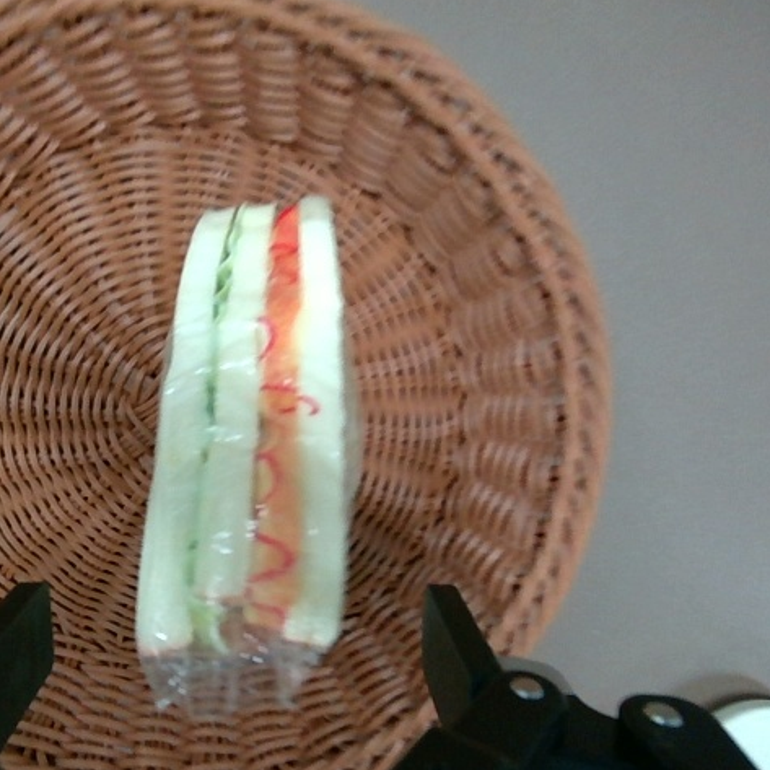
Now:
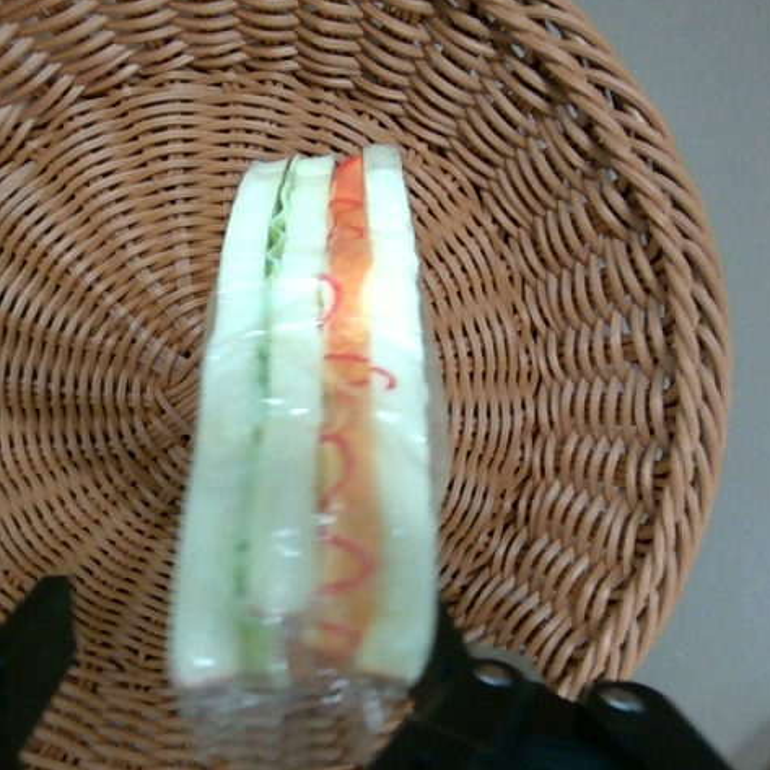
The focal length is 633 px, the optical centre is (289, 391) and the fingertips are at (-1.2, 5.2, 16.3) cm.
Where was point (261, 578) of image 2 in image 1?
[205, 570]
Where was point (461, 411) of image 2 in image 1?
[393, 422]
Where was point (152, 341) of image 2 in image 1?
[122, 364]
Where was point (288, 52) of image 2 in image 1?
[237, 112]
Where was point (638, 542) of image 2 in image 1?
[537, 535]
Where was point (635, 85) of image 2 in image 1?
[523, 150]
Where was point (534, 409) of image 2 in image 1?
[459, 419]
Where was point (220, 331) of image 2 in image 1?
[175, 367]
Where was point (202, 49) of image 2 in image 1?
[162, 110]
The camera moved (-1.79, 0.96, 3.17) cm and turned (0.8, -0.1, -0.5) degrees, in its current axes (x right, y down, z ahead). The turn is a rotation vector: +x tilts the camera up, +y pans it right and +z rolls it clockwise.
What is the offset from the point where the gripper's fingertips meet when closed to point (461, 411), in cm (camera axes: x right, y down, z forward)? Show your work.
Same point in image 1: (393, 422)
Lens distortion: small
Corrected for the turn = (393, 422) rotated by (-0.8, 0.1, 0.5) degrees = (394, 432)
Parallax in x = 394 − 461 = -67 px
Pixels from centre = 394 − 289 = 105 px
Depth = (focal length × move right − pixels from centre × move ahead) / parallax = (633 × (-1.79) − 105 × 3.17) / (-67) = (-1133.07 − 332.85) / (-67) = -1465.92 / (-67) = 21.9 cm
Right of the camera = (x − centre x) × depth / focal length = (461 − 289) × 21.9 / 633 = 6.0 cm
Down from the camera = (y − centre y) × depth / focal length = (411 − 391) × 21.9 / 633 = 0.7 cm
Offset = (right, down, depth) − fingertips = (6.0, 0.7, 21.9) − (-1.2, 5.2, 16.3) = (7.2, -4.5, 5.6) cm
Between the fingers? no
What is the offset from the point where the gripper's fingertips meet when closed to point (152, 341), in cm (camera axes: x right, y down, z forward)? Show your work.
Same point in image 1: (122, 364)
Lens distortion: small
Corrected for the turn = (122, 364) rotated by (-0.8, 0.1, 0.5) degrees = (123, 371)
Parallax in y = 371 − 341 = 30 px
Pixels from centre = 371 − 391 = -20 px
Depth = (focal length × move down − pixels from centre × move ahead) / parallax = (633 × 0.96 − (-20) × 3.17) / 30 = (607.68 − (-63.4)) / 30 = 671.08 / 30 = 22.4 cm
Right of the camera = (x − centre x) × depth / focal length = (152 − 289) × 22.4 / 633 = -4.8 cm
Down from the camera = (y − centre y) × depth / focal length = (341 − 391) × 22.4 / 633 = -1.8 cm
Offset = (right, down, depth) − fingertips = (-4.8, -1.8, 22.4) − (-1.2, 5.2, 16.3) = (-3.6, -7.0, 6.1) cm
Between the fingers? no
